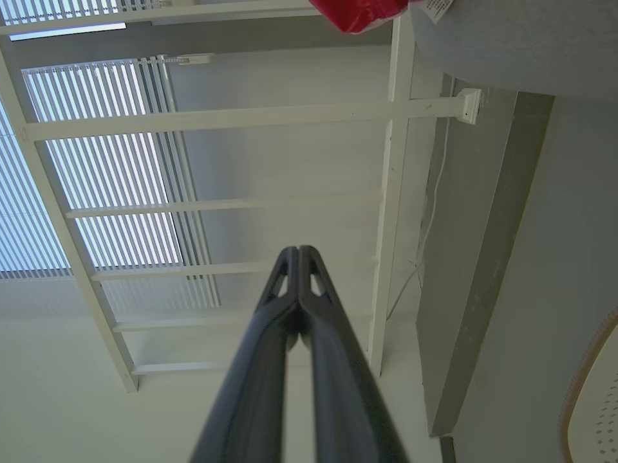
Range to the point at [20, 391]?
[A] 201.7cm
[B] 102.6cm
[B] 102.6cm
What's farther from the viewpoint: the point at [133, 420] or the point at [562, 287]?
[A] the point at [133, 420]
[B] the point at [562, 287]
[A] the point at [133, 420]
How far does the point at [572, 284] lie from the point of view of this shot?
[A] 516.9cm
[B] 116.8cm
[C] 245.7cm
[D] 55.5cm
[D] 55.5cm
